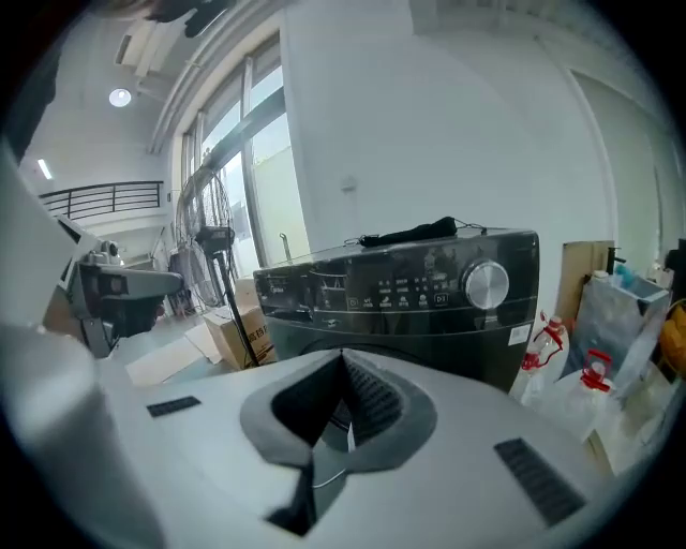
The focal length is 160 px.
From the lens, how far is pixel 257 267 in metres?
1.968

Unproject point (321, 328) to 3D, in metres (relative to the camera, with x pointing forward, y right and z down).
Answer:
(0.310, -0.041, 0.114)

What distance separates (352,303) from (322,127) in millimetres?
1240

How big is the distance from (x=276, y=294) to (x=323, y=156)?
3.376ft

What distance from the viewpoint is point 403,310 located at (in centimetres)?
23.0

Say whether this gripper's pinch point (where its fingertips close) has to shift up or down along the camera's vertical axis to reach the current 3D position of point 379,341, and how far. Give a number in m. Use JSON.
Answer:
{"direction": "down", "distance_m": 0.066}

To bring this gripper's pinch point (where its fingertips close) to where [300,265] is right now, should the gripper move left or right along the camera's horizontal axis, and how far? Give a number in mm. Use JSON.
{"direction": "left", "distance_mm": 71}

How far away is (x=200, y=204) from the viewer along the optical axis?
2.268 m

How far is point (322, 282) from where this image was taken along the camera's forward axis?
0.931 feet

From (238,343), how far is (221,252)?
702 mm

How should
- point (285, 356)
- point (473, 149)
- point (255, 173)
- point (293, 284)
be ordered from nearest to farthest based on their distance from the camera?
point (293, 284) < point (285, 356) < point (473, 149) < point (255, 173)

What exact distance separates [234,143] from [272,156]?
797 mm

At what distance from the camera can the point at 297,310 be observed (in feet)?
1.084

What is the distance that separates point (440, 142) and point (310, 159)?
2.742 feet

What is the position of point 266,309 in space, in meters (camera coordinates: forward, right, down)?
(0.394, -0.196, 0.099)

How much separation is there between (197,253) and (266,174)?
7.557 ft

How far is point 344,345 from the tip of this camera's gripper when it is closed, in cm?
20.6

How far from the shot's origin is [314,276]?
0.289 meters

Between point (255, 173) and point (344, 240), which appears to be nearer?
point (344, 240)

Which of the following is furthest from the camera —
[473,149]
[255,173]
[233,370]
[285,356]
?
[255,173]

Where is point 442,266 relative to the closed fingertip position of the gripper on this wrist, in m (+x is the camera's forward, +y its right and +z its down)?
(0.091, 0.142, -0.060)

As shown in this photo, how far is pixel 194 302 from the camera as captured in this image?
9.186ft

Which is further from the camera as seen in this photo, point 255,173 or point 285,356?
point 255,173

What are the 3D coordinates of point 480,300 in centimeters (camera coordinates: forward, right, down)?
(17.1, 18.0, 3.8)

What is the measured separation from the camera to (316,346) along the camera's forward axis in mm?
328

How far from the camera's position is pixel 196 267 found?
2469 mm

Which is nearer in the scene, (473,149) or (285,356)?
(285,356)
